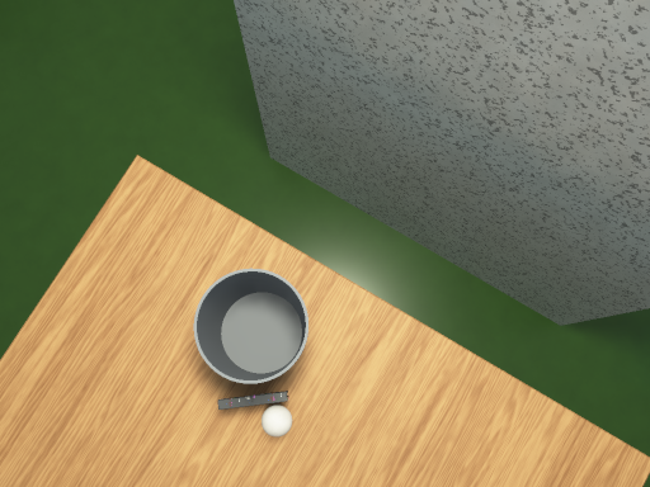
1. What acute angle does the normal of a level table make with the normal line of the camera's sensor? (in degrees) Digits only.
10
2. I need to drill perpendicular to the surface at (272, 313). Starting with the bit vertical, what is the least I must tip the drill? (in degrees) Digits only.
0
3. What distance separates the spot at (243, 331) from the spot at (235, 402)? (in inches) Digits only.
4.2
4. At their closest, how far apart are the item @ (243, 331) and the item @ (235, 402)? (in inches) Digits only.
0.8
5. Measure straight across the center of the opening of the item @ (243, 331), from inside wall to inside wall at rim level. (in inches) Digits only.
5.2
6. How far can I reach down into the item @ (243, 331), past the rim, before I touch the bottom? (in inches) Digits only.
6.2
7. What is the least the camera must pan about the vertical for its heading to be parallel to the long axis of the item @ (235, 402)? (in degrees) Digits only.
81
